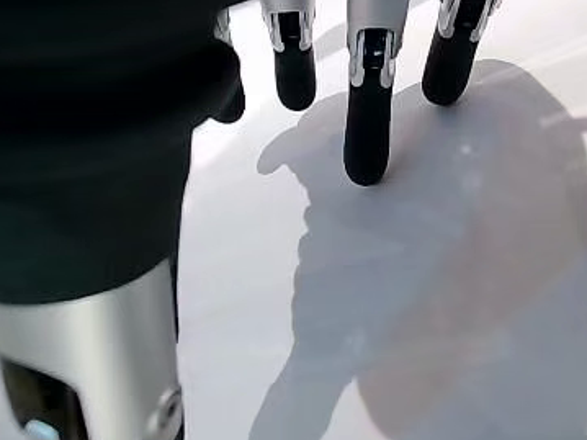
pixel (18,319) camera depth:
0.06 m
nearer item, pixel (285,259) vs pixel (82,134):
pixel (82,134)
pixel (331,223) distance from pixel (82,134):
0.11 m
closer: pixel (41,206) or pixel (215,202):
pixel (41,206)
